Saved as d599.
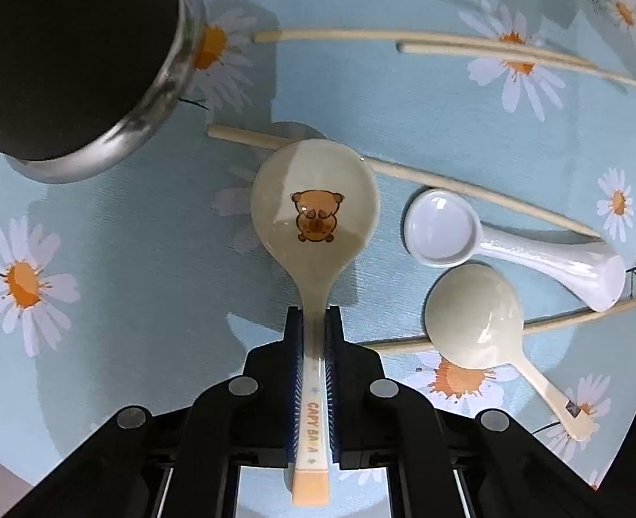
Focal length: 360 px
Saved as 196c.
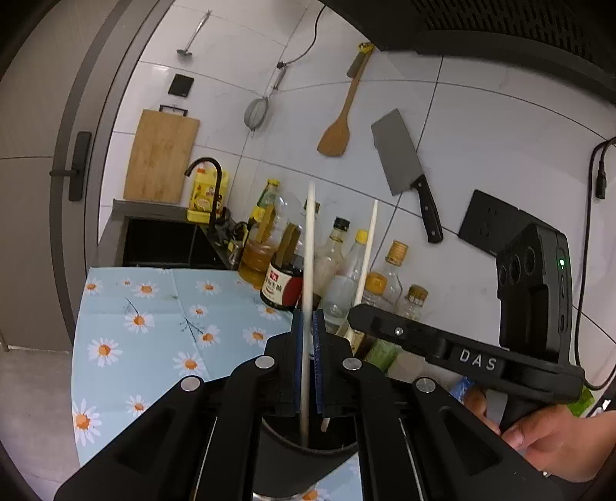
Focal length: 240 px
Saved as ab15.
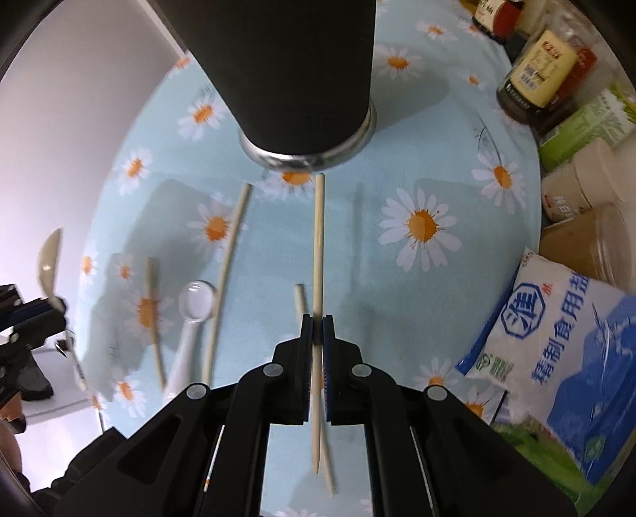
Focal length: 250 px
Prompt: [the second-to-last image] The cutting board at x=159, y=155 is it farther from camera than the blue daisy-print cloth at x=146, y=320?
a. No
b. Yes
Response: b

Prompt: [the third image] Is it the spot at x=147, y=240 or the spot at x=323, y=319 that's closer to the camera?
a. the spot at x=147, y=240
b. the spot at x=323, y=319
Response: b

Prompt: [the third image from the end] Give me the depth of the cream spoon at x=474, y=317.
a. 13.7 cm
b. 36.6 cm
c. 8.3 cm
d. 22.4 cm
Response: a

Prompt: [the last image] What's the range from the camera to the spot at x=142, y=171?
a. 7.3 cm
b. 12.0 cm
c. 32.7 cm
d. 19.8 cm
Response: d

